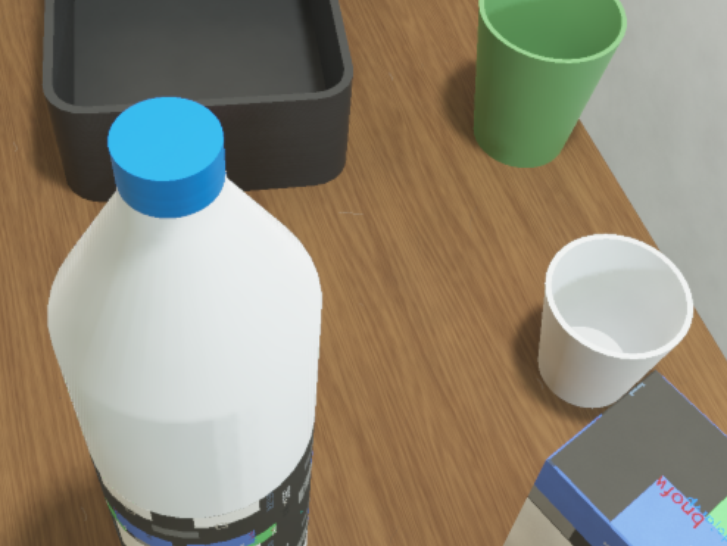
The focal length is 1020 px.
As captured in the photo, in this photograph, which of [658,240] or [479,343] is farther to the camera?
[658,240]

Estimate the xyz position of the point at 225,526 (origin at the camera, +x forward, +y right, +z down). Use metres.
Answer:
(0.385, -0.051, 0.095)

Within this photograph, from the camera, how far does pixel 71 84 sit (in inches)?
26.94

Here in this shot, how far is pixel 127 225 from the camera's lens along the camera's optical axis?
285mm

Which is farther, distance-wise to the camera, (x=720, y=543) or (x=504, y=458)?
(x=504, y=458)

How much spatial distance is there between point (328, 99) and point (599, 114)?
29.09 inches

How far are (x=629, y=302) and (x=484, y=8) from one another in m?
0.204

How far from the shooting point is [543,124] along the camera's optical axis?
645mm

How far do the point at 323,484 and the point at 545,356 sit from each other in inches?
5.64

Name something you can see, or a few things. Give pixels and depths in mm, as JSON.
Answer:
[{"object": "bin", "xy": [196, 28], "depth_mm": 740}, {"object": "bottle", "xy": [192, 364], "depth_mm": 302}, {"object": "cup", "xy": [530, 86], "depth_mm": 613}]

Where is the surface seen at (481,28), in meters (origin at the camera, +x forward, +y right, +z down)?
(0.615, 0.072, -0.149)

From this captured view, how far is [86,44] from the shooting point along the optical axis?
2.372 feet

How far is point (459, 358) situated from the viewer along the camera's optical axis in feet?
1.968

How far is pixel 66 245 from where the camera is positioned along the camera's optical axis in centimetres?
62.7

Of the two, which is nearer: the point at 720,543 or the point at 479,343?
the point at 720,543

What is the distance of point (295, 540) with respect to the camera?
456 mm

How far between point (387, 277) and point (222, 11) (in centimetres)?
26.2

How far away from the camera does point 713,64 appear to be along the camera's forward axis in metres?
1.018
